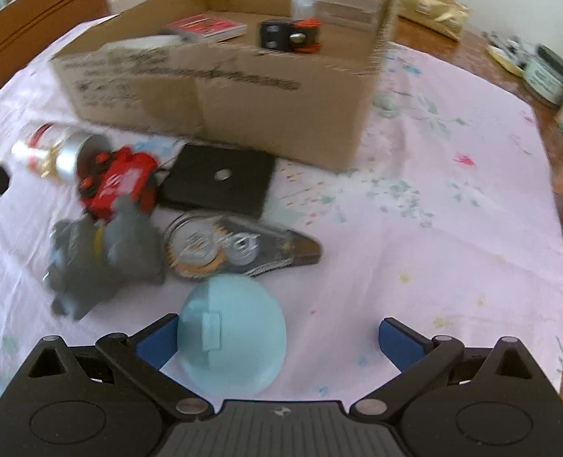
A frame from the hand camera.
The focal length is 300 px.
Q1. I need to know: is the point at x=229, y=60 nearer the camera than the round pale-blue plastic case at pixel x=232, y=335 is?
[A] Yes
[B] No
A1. B

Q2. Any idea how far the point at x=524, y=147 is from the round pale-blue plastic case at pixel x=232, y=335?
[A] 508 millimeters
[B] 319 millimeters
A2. B

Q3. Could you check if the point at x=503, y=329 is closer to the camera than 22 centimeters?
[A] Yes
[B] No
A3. A

